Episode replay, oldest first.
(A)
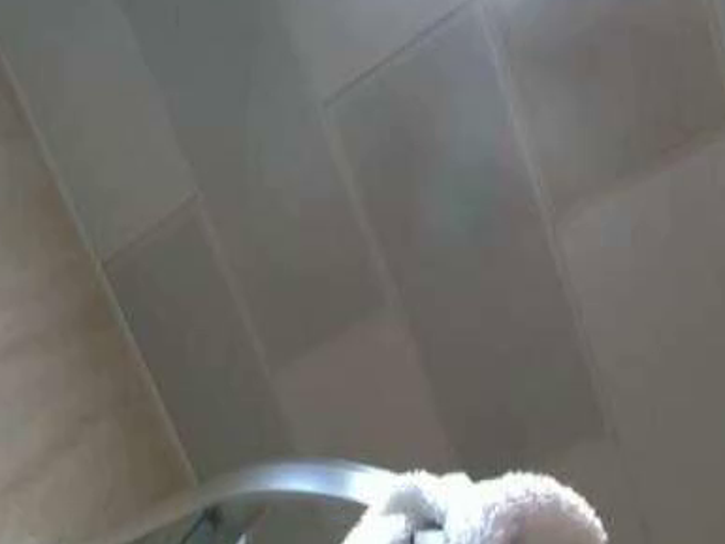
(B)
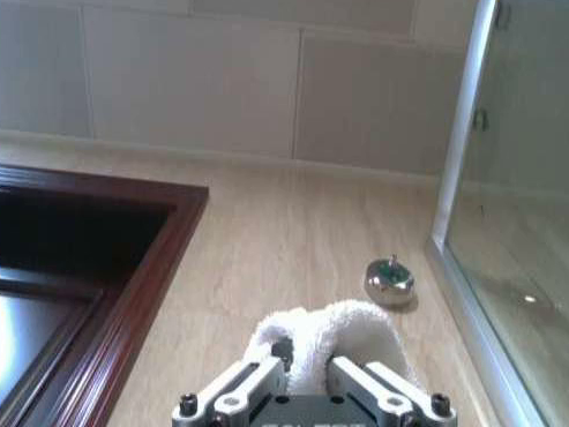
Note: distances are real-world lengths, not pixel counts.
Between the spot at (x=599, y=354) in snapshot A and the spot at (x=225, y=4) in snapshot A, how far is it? 81.2 centimetres
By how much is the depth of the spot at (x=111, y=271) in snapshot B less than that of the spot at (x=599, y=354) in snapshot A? 20.7 centimetres
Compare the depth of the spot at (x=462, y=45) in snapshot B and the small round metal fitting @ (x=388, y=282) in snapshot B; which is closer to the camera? the small round metal fitting @ (x=388, y=282) in snapshot B
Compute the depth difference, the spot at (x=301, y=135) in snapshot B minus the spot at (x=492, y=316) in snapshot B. 51.1 centimetres
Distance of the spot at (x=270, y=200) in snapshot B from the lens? 95.4 centimetres
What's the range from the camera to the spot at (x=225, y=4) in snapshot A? 114.1 centimetres
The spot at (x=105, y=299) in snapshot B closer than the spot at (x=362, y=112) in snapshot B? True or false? true
